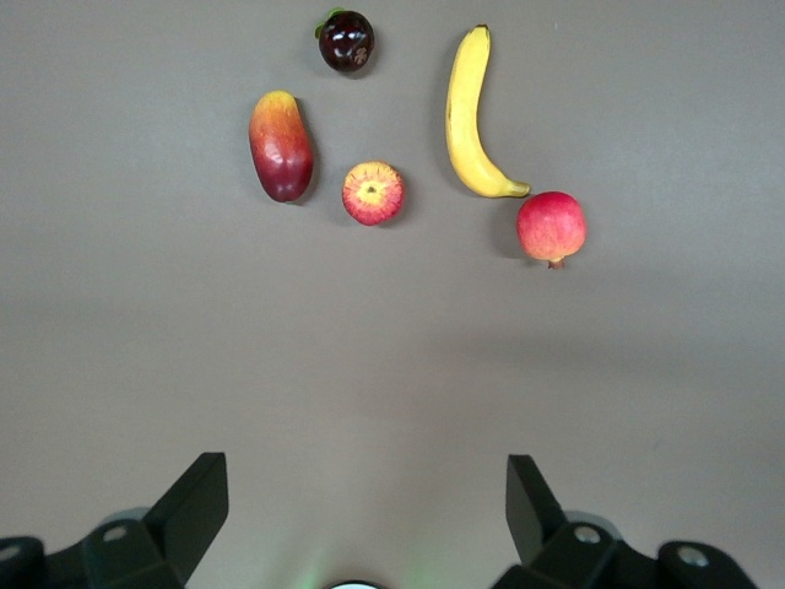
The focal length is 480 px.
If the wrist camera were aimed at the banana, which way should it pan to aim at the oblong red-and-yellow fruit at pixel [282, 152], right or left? Left.
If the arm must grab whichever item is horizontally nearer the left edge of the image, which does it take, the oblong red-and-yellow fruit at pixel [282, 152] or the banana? The oblong red-and-yellow fruit.
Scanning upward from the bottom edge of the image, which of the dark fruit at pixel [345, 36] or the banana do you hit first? The banana.
